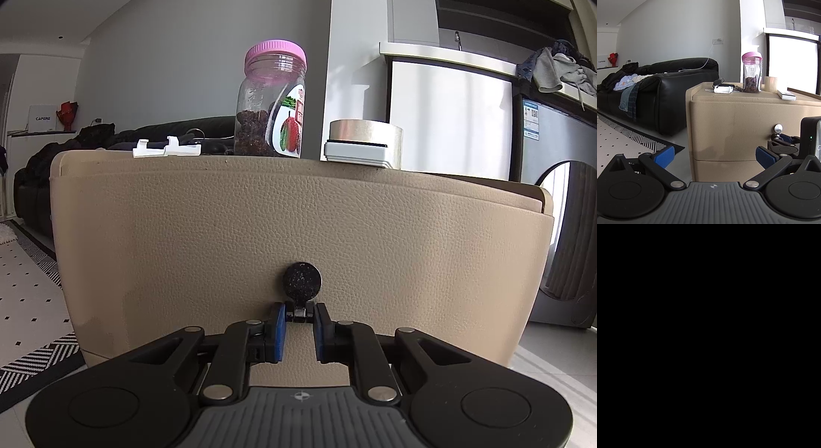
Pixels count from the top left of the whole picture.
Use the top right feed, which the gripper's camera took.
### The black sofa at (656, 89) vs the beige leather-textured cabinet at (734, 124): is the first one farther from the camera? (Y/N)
Y

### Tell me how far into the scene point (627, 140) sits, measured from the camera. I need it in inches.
35.6 inches

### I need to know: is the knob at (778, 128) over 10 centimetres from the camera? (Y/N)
Y

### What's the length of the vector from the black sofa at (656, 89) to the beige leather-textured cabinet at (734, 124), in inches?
29.1 inches

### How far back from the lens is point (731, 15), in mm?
1439 millimetres

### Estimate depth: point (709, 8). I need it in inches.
60.0 inches

